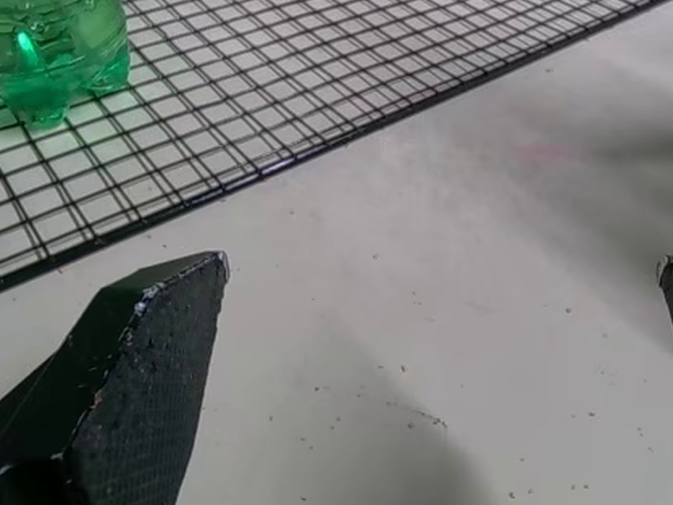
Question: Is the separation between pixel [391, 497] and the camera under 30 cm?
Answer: yes

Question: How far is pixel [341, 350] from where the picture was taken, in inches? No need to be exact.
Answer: About 6 in from the camera.

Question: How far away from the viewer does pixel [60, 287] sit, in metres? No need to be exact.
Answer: I'd say 0.16 m.

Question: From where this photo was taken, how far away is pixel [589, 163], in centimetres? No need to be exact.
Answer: I'd say 20 cm.

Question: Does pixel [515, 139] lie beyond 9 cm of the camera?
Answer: yes

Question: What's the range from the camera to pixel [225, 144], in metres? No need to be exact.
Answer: 0.21 m.

